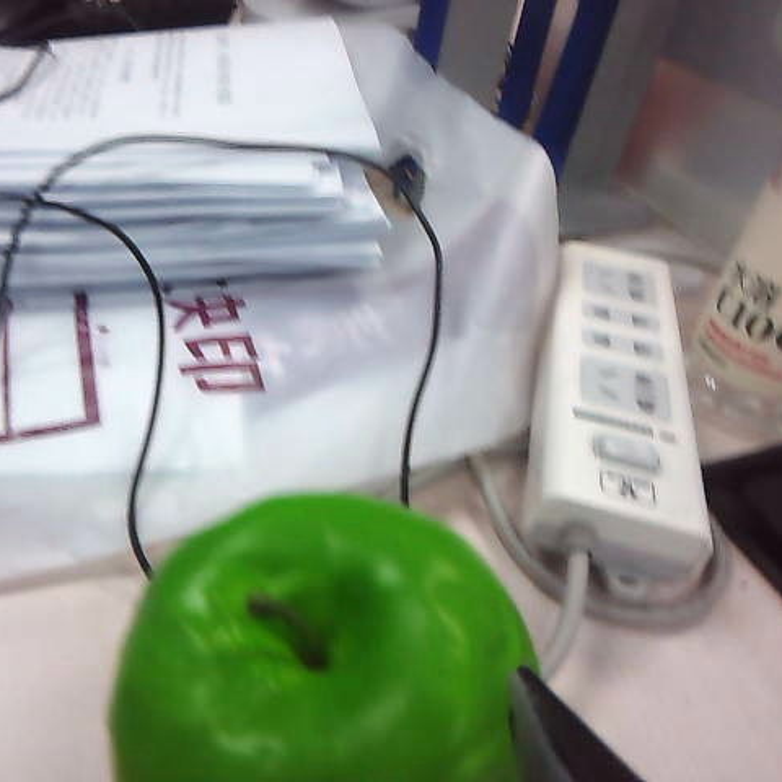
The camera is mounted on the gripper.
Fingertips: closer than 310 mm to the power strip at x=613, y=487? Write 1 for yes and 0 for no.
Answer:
1
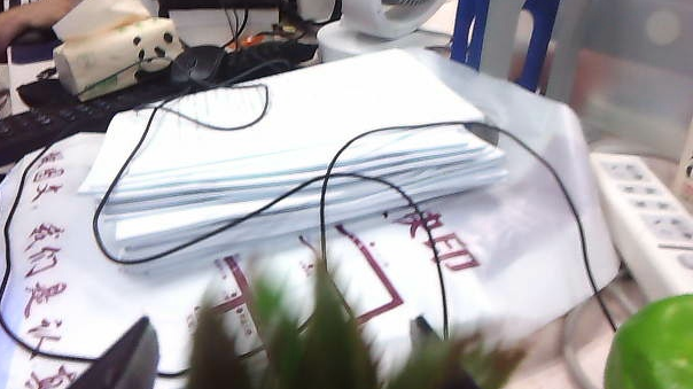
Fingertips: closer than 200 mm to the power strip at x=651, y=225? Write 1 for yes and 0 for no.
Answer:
0
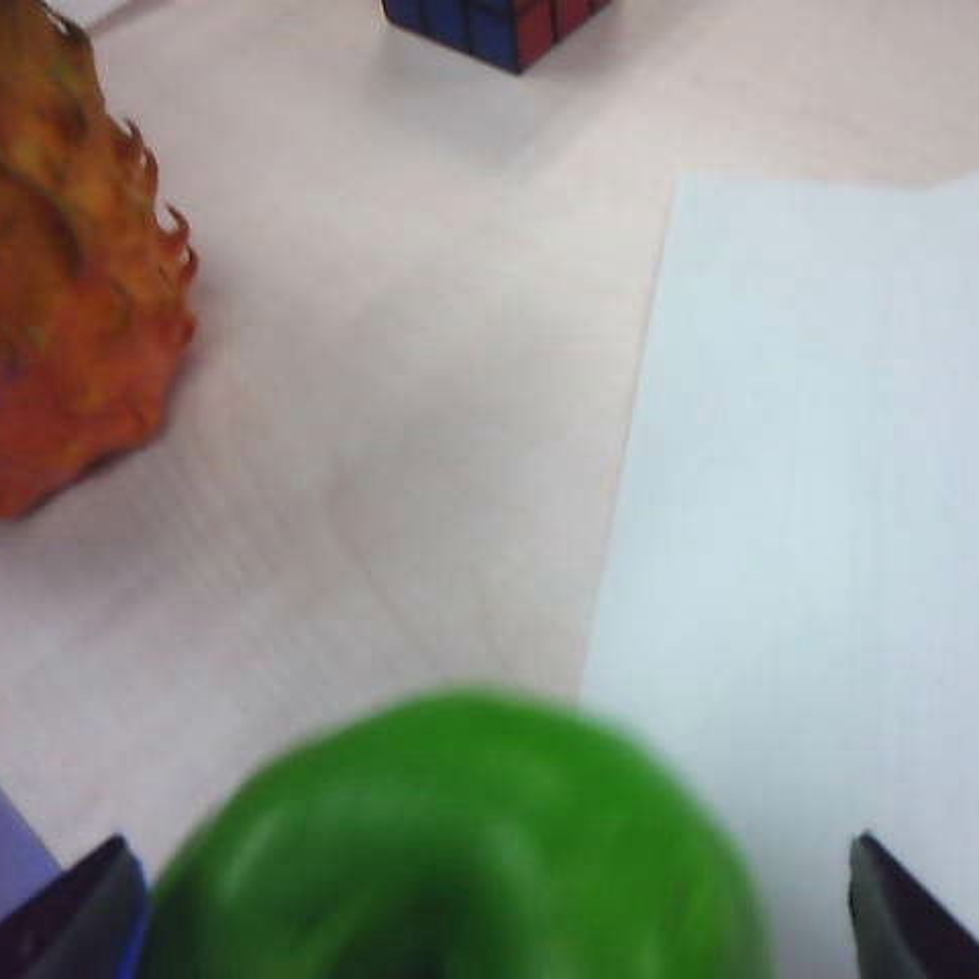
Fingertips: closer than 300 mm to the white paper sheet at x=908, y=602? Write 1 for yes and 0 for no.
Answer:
1
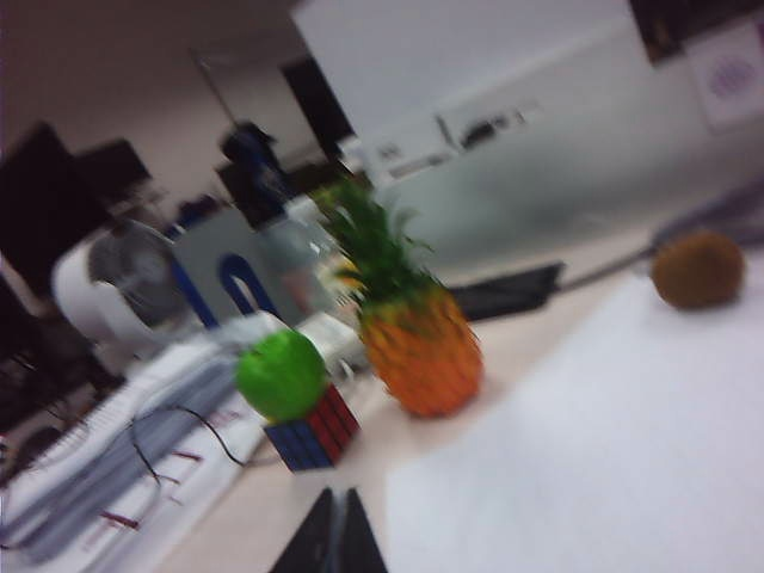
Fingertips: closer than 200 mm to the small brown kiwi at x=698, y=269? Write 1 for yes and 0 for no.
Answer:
0
